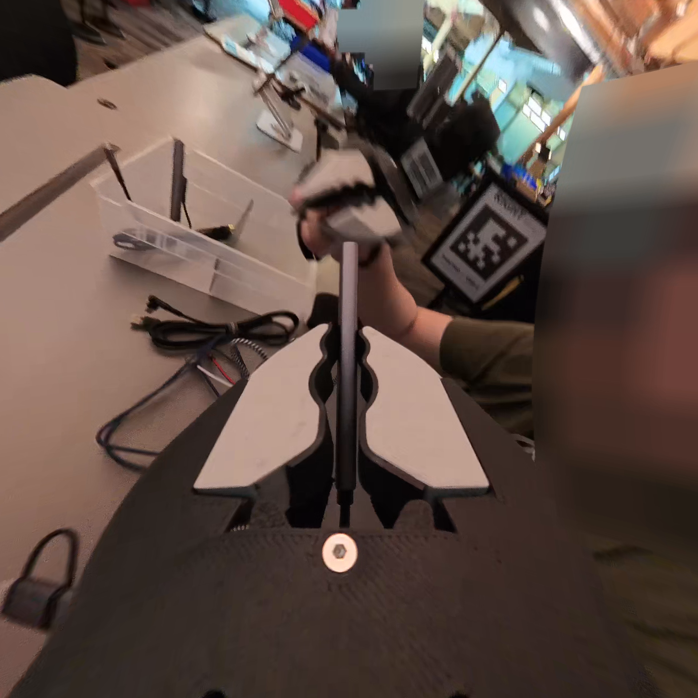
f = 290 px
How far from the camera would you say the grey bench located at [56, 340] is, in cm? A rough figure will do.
Around 31 cm.
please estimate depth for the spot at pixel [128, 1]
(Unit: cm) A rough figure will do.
It's roughly 298 cm from the lens.
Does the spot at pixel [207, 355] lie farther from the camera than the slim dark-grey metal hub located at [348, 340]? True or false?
True.
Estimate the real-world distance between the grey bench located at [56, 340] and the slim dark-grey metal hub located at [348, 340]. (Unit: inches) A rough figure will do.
About 14 in.
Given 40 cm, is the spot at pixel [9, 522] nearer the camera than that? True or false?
True.
